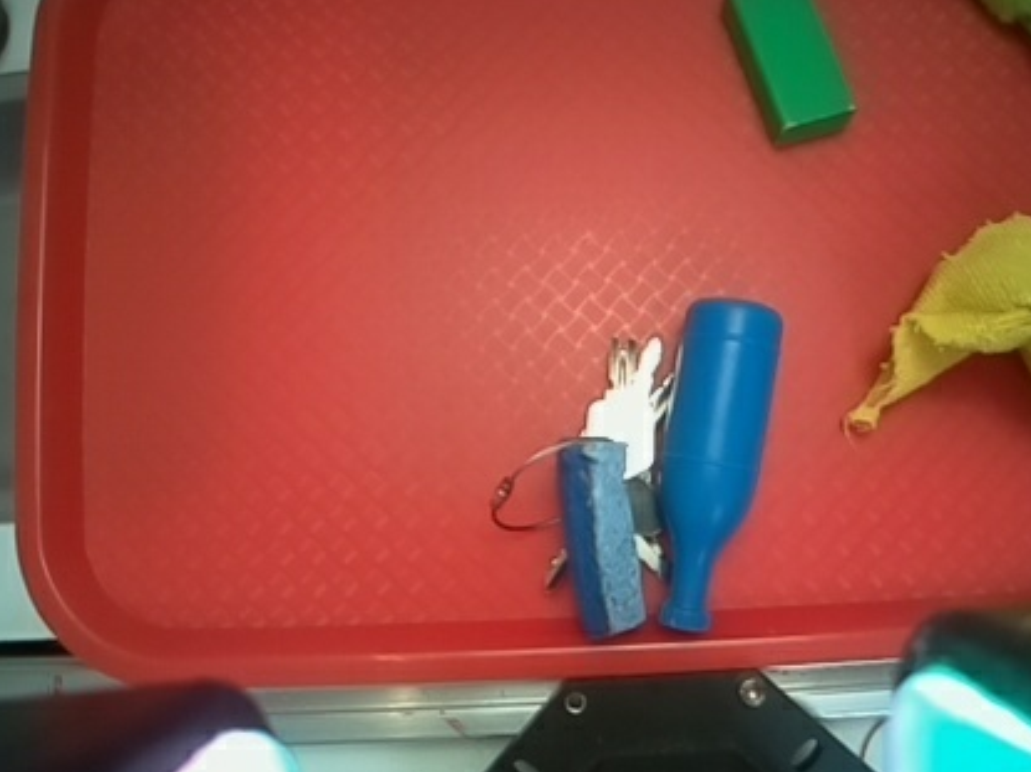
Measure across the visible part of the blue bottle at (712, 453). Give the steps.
True size ≈ 11.6 cm
Edges: (683, 628), (738, 302)
Size in pixels = √((738 - 683)² + (628 - 302)²) = 331 px
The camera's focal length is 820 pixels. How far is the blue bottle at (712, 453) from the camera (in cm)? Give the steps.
Depth = focal length · true size / size in pixels = 820 · 11.6 / 331 = 28.7 cm
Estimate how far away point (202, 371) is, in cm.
30.8
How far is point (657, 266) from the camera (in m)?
0.317
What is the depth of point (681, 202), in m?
0.319
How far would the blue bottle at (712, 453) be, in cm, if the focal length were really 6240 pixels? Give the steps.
Depth = focal length · true size / size in pixels = 6240 · 11.6 / 331 = 218.7 cm
